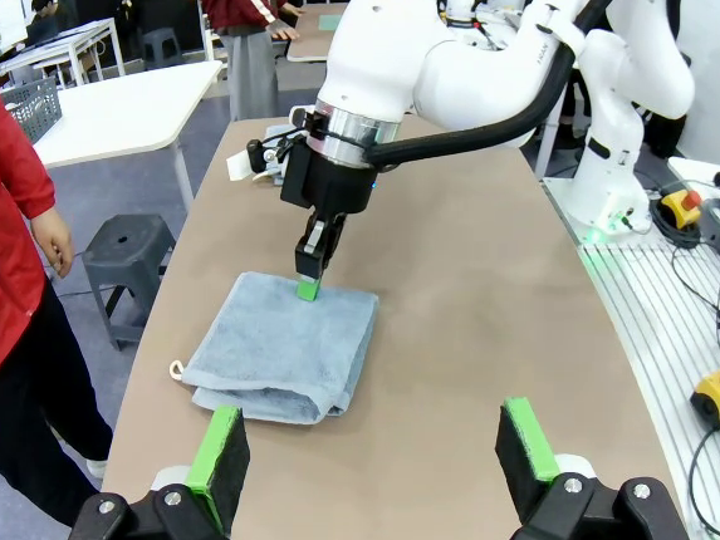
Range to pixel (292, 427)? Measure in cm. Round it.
44 cm

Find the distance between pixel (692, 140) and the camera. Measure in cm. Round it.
270 cm

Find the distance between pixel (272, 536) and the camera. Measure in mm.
355 mm

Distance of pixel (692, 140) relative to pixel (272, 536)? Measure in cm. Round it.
371 cm

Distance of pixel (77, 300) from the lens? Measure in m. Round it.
1.77 m

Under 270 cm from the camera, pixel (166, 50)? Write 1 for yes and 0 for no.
0

